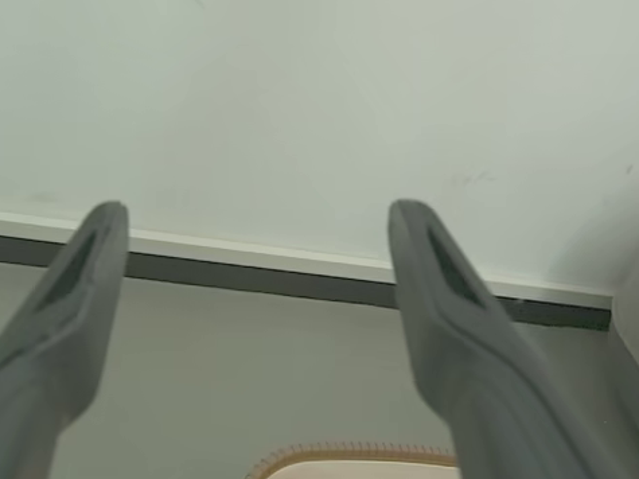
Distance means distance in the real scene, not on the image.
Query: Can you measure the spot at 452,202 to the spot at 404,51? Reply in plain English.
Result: Around 7.9in.
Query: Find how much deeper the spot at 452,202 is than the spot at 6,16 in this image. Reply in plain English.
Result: Roughly 8.9in.
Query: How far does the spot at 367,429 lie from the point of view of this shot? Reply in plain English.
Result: About 27.2in from the camera.
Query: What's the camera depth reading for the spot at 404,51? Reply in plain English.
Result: About 25.5in from the camera.
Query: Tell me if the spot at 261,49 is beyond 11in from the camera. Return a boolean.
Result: true
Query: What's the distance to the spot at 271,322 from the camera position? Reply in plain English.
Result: Somewhere near 30.2in.
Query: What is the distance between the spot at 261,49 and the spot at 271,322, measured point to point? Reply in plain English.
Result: Just about 12.4in.
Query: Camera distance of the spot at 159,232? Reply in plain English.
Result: It's 28.4in away.
